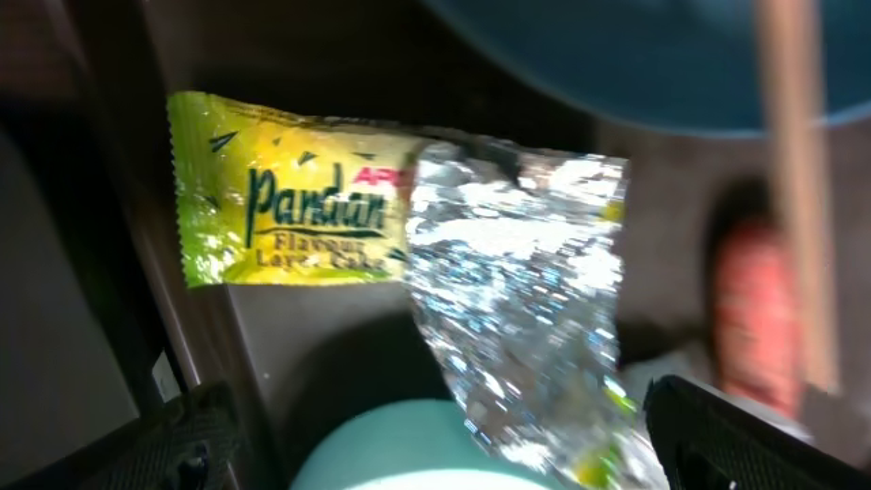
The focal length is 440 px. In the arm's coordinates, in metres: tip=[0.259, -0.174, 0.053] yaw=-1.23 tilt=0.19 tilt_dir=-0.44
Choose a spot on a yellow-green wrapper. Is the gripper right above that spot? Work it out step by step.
Yellow-green wrapper: pixel (294, 204)
Going straight down, the gripper lands at: (413, 290)
Error right in the image ≈ -0.035 m
Error up in the image ≈ 0.034 m
Image right, in the arm's axes = (cos(yaw), sin(yaw)) = (cos(-1.23), sin(-1.23)) = (0.334, -0.942)
Image up, in the arm's axes = (-sin(yaw), cos(yaw)) = (0.942, 0.334)
Move = error right · image right + error up · image up = -0.035 · (0.334, -0.942) + 0.034 · (0.942, 0.334) = (0.020, 0.044) m
Target = tip + move = (0.259, -0.174) + (0.020, 0.044) = (0.279, -0.130) m
Distance to move = √(0.020² + 0.044²) = 0.048 m
Lined up (within 0.02 m)? 0.048 ≥ 0.02, so no
